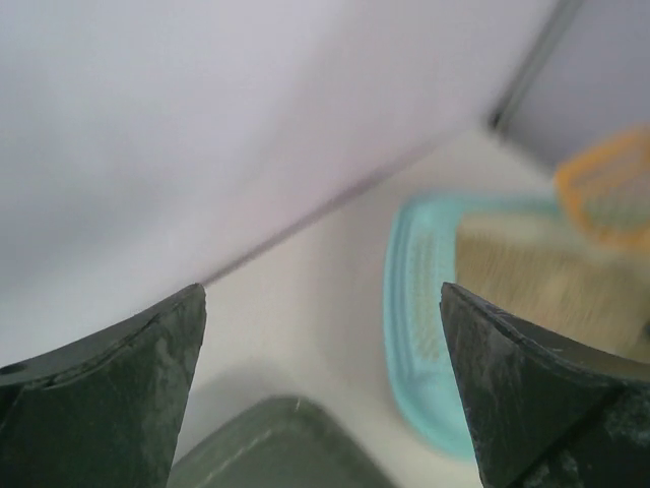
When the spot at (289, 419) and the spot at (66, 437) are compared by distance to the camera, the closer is the spot at (66, 437).
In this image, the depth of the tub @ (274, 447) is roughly 16.6 inches.
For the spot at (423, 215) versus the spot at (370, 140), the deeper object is the spot at (370, 140).
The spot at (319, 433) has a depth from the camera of 15.8 inches.
